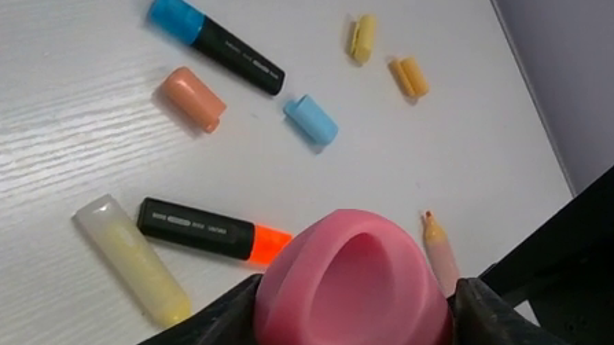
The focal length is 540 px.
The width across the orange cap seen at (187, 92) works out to 22mm.
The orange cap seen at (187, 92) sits 355mm from the camera.
